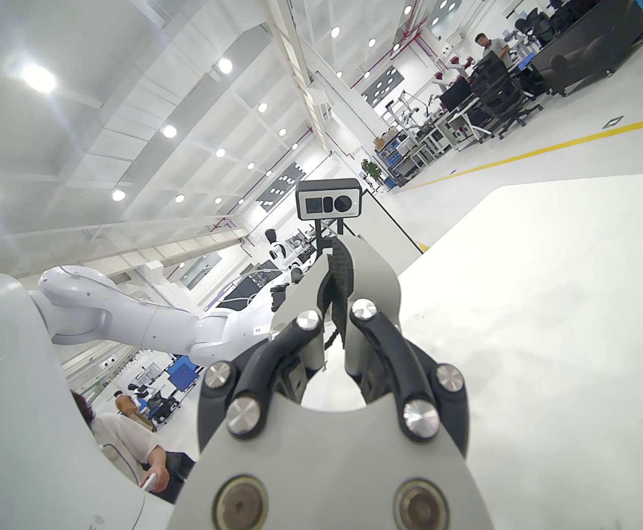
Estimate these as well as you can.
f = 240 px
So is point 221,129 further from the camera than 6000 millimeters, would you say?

no

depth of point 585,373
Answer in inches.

7.1 inches

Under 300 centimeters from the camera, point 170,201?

no

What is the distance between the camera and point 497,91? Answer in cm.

337.3 centimeters

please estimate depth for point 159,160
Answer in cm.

368.7 centimeters

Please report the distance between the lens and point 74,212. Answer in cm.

315.2 centimeters

